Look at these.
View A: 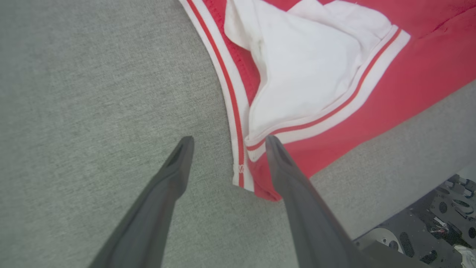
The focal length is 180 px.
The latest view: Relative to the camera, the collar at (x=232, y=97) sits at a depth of 13.3cm.
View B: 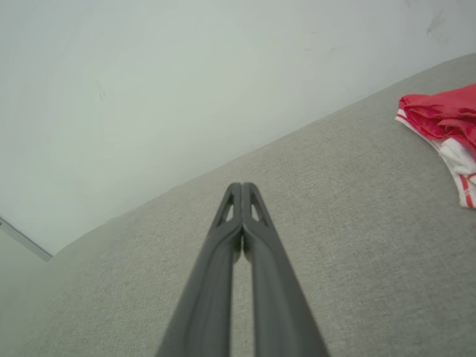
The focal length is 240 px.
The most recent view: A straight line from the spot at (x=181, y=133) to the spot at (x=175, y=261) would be 42.3cm long.
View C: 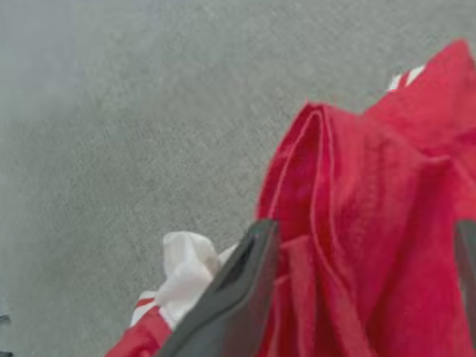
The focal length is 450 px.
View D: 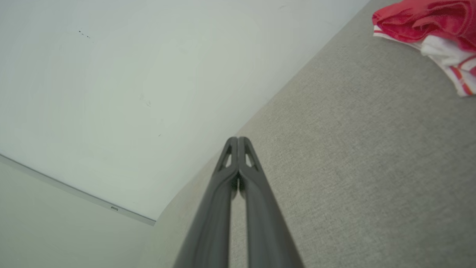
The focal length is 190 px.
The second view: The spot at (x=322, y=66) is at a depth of 54.5cm.
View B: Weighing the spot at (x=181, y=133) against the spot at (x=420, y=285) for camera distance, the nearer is the spot at (x=420, y=285).
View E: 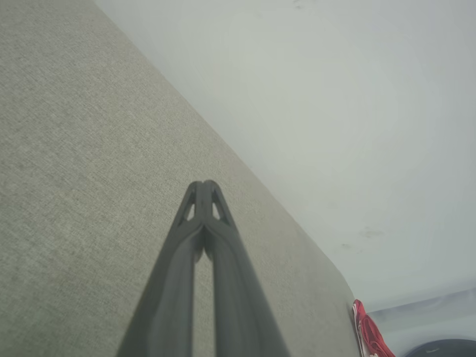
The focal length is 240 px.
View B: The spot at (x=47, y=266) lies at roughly 62.1cm from the camera.
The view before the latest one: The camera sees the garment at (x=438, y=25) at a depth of 14.4cm.
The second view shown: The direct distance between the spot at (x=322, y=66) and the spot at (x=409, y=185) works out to 41.4cm.
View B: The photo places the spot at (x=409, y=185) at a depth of 22.6cm.
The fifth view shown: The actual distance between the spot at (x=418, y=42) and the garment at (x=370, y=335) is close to 62.3cm.
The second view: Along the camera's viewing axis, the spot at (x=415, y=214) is 20.1cm out.
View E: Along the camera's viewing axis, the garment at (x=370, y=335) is 53.4cm out.
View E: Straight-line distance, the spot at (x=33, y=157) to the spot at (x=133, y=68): 20.9cm.
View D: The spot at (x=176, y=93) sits 63.8cm from the camera.
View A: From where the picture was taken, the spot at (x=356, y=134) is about 14.2cm away.
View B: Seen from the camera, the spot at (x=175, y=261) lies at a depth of 31.8cm.
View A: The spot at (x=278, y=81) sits 11.9cm from the camera.
